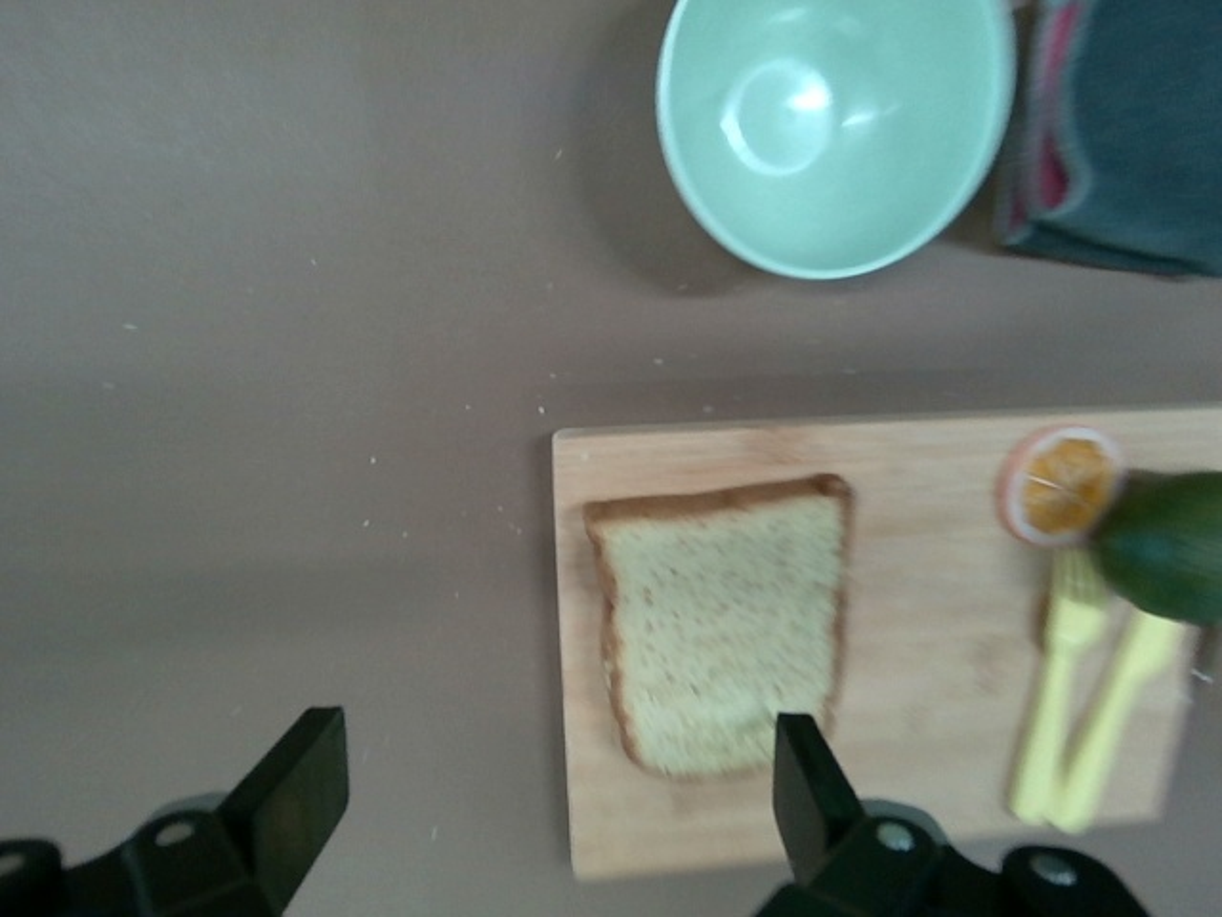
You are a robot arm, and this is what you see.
- Before the grasp: does the slice at 722,581 fit within a 3 inches grip aperture? Yes or no?
= No
- How far into the scene is the darker brown crust at 600,514, counting from the camera? Use inches. Just the number.
= 12
